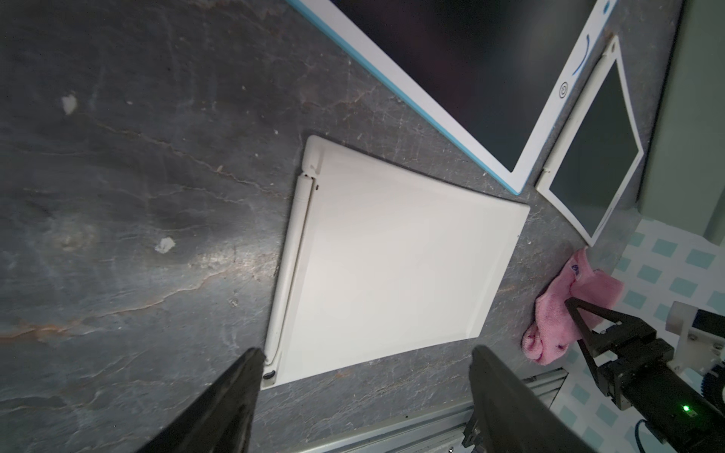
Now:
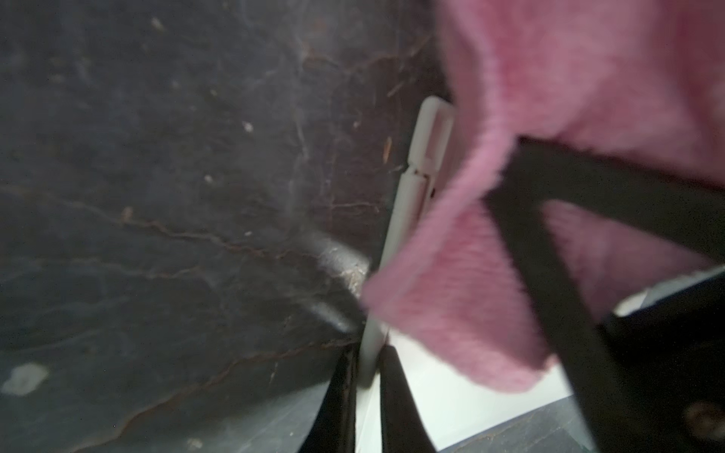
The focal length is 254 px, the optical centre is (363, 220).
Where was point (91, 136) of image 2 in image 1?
[214, 134]
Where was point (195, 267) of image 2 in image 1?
[246, 197]
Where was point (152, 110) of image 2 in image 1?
[238, 125]
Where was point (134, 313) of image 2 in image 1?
[217, 216]
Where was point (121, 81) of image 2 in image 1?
[228, 113]
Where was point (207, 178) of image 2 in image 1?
[256, 155]
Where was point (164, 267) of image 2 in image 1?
[233, 195]
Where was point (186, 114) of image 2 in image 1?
[251, 127]
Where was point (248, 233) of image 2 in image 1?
[271, 183]
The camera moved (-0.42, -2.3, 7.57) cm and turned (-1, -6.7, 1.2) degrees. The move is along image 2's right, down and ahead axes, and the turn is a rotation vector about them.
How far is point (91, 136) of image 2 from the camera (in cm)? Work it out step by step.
Same point in image 1: (214, 134)
Lens distortion: small
Corrected for the turn = (214, 134) rotated by (1, 6.7, -1.2) degrees = (249, 137)
Disparity in x = 249 - 91 = 158 px
Pixels from centre = 249 - 363 = -114 px
Depth = (focal length * move right - pixels from centre * move ahead) / disparity = (254 * (-0.42) - (-114) * 7.57) / 158 = (-106.68 - (-862.98)) / 158 = 756.3 / 158 = 4.8 cm
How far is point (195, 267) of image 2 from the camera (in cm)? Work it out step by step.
Same point in image 1: (246, 197)
Lens distortion: small
Corrected for the turn = (246, 197) rotated by (1, 6.7, -1.2) degrees = (280, 196)
Disparity in x = 280 - 195 = 85 px
Pixels from centre = 280 - 363 = -83 px
Depth = (focal length * move right - pixels from centre * move ahead) / disparity = (254 * (-0.42) - (-83) * 7.57) / 85 = (-106.68 - (-628.31)) / 85 = 521.63 / 85 = 6.1 cm
